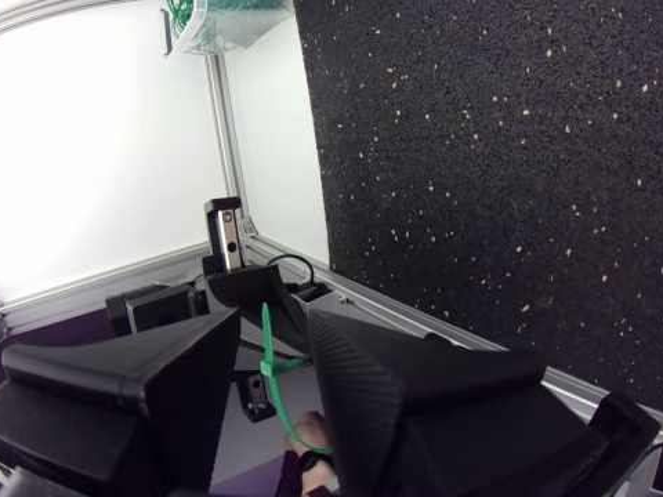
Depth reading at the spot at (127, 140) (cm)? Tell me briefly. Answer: About 58.5 cm from the camera.
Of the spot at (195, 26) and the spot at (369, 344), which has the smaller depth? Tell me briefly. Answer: The spot at (369, 344), by the look of it.
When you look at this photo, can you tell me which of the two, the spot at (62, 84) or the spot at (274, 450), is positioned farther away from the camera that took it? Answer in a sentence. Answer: That would be the spot at (274, 450).
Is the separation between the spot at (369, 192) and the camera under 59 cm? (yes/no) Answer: Yes
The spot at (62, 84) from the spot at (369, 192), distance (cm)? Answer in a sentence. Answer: The distance is about 71.4 cm.
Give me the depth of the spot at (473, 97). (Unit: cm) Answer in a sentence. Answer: That's 24.9 cm.
